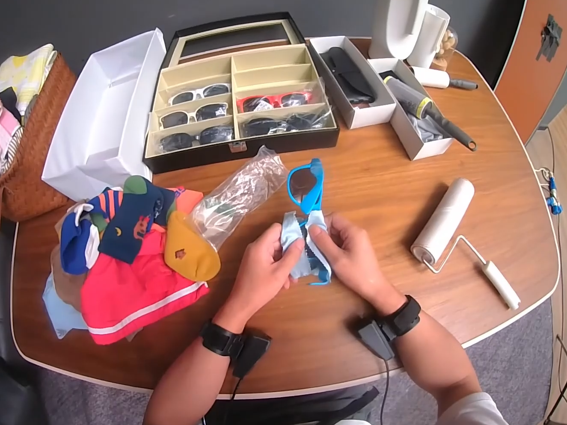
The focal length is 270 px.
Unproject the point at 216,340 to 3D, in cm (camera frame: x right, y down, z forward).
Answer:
(-8.2, 16.4, 29.9)

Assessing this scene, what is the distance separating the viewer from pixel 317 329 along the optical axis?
354 mm

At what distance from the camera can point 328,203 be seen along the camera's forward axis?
16.55 inches

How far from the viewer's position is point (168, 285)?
0.366m

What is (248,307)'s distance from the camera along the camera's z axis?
311 millimetres

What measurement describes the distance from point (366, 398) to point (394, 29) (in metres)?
0.777

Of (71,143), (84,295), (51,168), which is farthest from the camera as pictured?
(71,143)

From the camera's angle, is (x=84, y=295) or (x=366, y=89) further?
(x=366, y=89)

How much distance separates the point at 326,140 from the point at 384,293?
261mm

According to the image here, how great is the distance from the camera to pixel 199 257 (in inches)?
14.83

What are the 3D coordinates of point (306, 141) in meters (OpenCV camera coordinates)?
(0.039, -0.118, 0.430)

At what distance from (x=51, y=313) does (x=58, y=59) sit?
57.6 cm

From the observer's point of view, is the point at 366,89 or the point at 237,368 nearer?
the point at 237,368

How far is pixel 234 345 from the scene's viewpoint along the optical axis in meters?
0.310

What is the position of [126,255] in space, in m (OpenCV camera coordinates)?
(-0.211, 0.059, 0.310)

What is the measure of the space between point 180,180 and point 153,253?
14.9 cm

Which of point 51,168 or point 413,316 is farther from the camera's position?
point 51,168

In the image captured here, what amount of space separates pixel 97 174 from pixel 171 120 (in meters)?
0.188

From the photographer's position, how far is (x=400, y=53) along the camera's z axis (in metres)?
0.473

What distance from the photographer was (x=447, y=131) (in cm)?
39.5

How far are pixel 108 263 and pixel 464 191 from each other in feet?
1.837

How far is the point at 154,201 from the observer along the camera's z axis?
335mm

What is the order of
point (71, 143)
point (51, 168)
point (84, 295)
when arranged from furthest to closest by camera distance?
1. point (71, 143)
2. point (51, 168)
3. point (84, 295)
